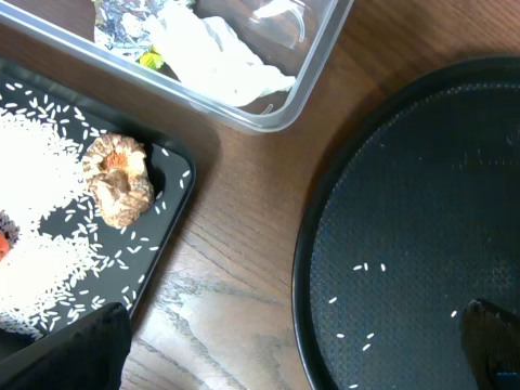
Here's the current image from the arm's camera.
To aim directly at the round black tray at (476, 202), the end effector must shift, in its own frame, down.
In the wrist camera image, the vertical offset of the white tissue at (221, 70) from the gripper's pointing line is 4.2 cm up.
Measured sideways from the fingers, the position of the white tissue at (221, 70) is 5.3 cm to the left.
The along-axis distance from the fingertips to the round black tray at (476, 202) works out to 18.9 cm.
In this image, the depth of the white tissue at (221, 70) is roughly 24.5 cm.
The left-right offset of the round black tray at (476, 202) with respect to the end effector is 14.9 cm to the right.
